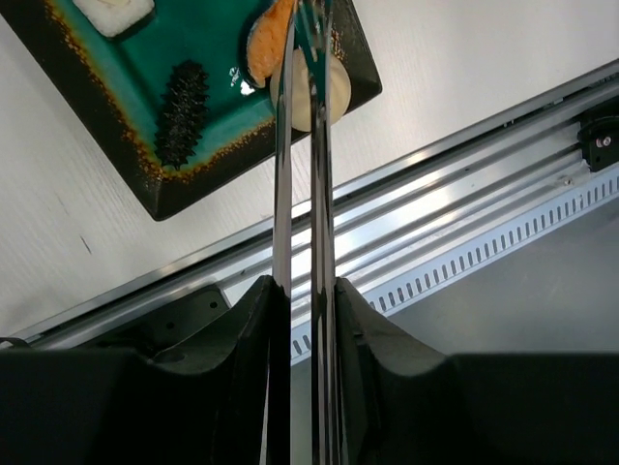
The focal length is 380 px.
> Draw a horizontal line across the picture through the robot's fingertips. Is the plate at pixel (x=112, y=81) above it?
yes
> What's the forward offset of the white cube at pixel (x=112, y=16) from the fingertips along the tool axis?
16.4cm
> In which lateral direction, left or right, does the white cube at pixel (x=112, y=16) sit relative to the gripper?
left
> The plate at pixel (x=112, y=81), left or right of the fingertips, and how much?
13.2cm left
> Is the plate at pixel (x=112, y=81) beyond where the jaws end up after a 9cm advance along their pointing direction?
yes
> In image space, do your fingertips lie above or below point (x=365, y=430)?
above
